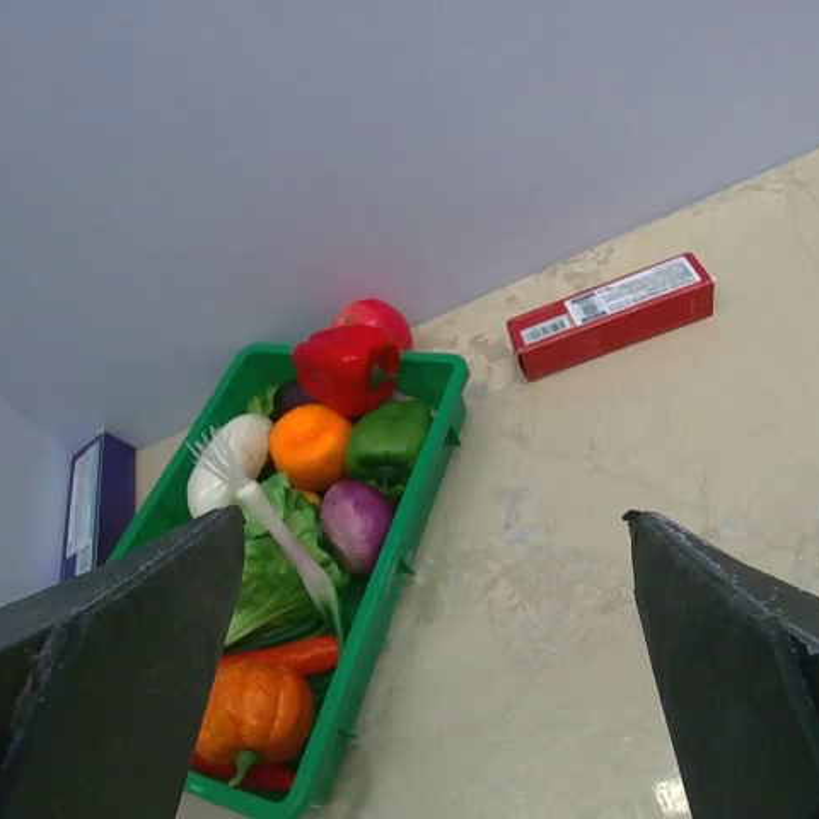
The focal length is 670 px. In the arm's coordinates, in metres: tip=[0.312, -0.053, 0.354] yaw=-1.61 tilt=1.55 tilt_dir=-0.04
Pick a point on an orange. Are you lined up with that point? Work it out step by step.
Orange: at (311, 435)
Where the gripper would land if lowered straight down: (600, 809)
Gap right in the picture ≈ -0.201 m
Gap up in the picture ≈ 0.279 m
Picture right, in the arm's axes = (cos(yaw), sin(yaw)) = (cos(-1.61), sin(-1.61)) = (-0.039, -0.999)
Picture up, in the arm's axes = (-sin(yaw), cos(yaw)) = (0.999, -0.039)
Move = gap right × picture right + gap up × picture up = -0.201 × (-0.039, -0.999) + 0.279 × (0.999, -0.039) = (0.287, 0.190) m
Target = tip + move = (0.312, -0.053) + (0.287, 0.190) = (0.599, 0.137) m
Distance to move = √(0.287² + 0.190²) = 0.344 m
Lined up (within 0.02 m)? 0.344 ≥ 0.02, so no
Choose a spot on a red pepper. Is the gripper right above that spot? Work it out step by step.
Red pepper: at (348, 362)
Where the gripper would land if lowered straight down: (600, 809)
Gap right in the picture ≈ -0.151 m
Gap up in the picture ≈ 0.309 m
Picture right, in the arm's axes = (cos(yaw), sin(yaw)) = (cos(-1.61), sin(-1.61)) = (-0.039, -0.999)
Picture up, in the arm's axes = (-sin(yaw), cos(yaw)) = (0.999, -0.039)
Move = gap right × picture right + gap up × picture up = -0.151 × (-0.039, -0.999) + 0.309 × (0.999, -0.039) = (0.315, 0.139) m
Target = tip + move = (0.312, -0.053) + (0.315, 0.139) = (0.627, 0.086) m
Distance to move = √(0.315² + 0.139²) = 0.344 m
Lined up (within 0.02 m)? 0.344 ≥ 0.02, so no
